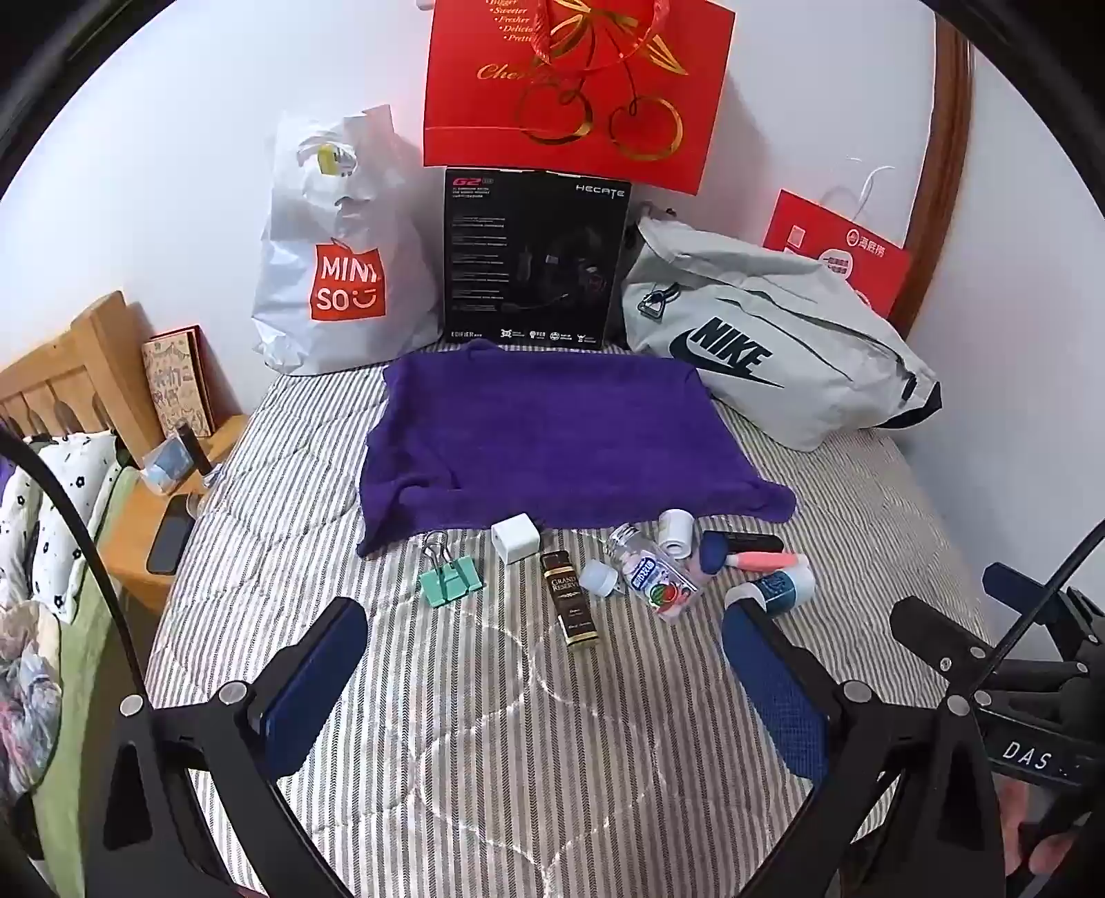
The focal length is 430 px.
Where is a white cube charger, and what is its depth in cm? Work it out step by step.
Pixel: (515, 543)
Edges: (494, 547), (537, 530)
Size in pixels = √((537 − 494)² + (547 − 530)²) = 46 px
Real size ≈ 3.5 cm
Depth = focal length × real size / size in pixels = 430 × 3.5 / 46 = 32.7 cm
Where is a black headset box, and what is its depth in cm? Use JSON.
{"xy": [536, 260], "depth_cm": 45.0}
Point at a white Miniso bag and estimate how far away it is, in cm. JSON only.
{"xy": [339, 263], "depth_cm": 35.6}
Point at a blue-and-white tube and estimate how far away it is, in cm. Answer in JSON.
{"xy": [777, 588], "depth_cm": 28.3}
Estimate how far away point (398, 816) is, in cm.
18.5
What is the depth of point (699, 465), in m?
0.41
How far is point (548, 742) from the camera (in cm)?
23.1
